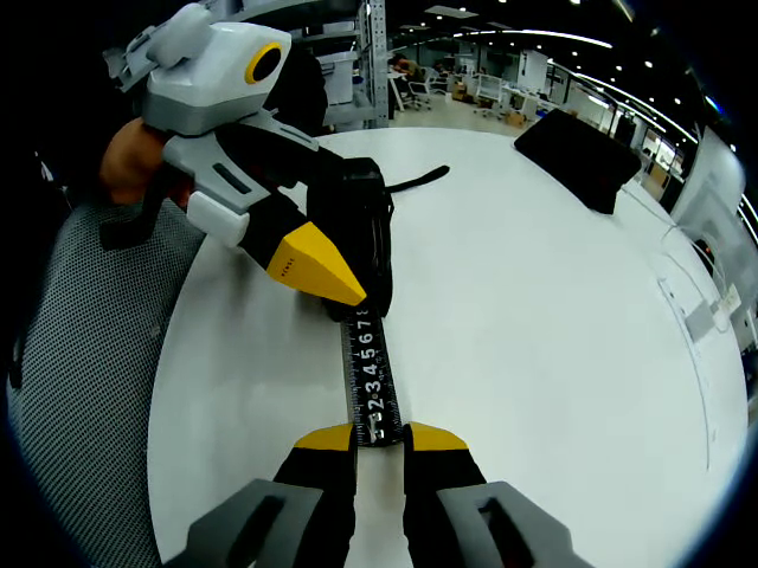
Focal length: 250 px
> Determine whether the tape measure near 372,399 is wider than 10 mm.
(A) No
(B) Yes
(B)
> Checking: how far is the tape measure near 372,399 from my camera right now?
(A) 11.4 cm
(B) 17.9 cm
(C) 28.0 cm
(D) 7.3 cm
(A)
